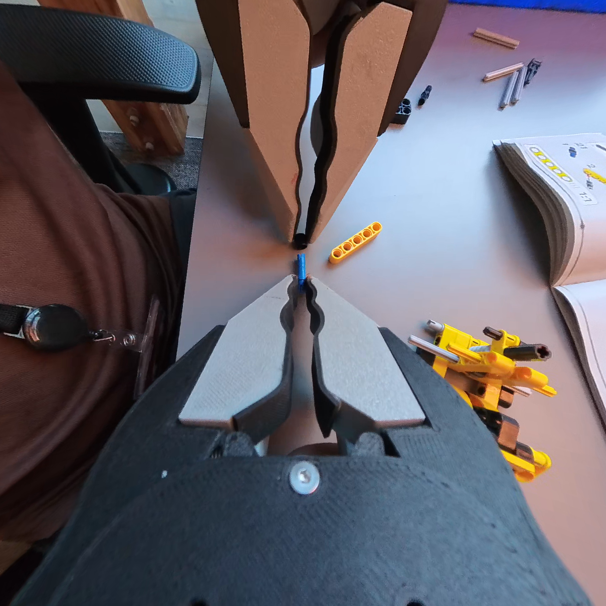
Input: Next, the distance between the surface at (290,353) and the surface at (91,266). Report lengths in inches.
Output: It comes to 7.5 in.
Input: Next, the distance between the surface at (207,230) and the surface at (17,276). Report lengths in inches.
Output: It comes to 4.6 in.
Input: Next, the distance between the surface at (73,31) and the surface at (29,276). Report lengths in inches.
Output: It comes to 10.4 in.
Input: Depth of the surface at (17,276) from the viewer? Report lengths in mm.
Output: Somewhere near 154 mm.
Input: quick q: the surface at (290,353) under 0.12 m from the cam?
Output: yes
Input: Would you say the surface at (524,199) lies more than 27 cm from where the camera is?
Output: no
